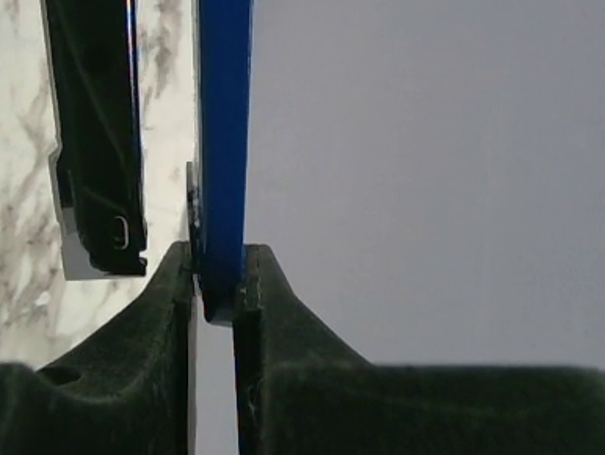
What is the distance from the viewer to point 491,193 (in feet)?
1.563

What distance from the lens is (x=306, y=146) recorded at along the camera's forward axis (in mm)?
530

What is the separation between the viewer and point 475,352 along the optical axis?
0.462m

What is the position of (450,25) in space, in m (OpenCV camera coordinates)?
(0.122, -0.167, 0.509)

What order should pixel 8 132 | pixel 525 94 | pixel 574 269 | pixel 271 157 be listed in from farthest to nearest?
pixel 271 157 → pixel 525 94 → pixel 574 269 → pixel 8 132

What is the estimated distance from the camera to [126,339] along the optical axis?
0.285ft

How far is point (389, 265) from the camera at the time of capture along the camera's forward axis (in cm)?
49.1

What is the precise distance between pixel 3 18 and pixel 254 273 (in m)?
0.260

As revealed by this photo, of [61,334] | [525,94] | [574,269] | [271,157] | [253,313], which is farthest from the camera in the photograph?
[271,157]

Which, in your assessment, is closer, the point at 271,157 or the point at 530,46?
the point at 530,46

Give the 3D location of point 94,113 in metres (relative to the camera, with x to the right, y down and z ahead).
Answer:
(-0.039, -0.021, 0.111)

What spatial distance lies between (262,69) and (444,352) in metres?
0.287

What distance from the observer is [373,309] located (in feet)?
1.607

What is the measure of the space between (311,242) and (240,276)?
399 mm

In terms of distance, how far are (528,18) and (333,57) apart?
0.160 meters

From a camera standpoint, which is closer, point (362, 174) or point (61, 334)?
point (61, 334)

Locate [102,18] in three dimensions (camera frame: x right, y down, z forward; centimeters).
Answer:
(-3.4, -3.6, 10.1)

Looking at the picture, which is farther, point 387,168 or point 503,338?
point 387,168

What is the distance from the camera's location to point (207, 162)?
100 millimetres

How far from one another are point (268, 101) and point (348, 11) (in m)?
0.106

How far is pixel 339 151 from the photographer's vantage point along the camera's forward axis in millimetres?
520

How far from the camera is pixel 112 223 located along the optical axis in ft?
0.409

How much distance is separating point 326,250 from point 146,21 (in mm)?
227
